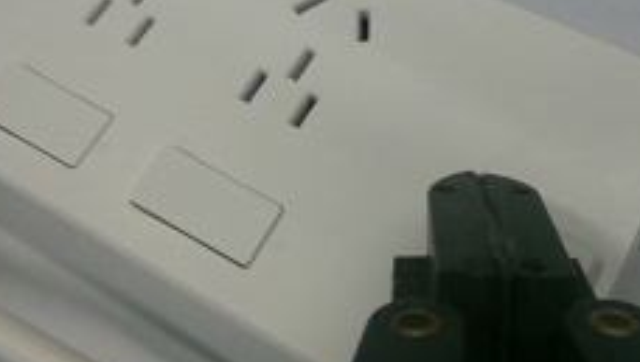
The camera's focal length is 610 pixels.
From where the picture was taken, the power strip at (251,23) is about 14cm away.
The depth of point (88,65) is 14cm.
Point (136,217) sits 13cm from the camera.
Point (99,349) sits 15cm from the camera.
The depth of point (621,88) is 12cm.
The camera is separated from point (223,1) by 14cm.
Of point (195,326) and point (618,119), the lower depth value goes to point (618,119).
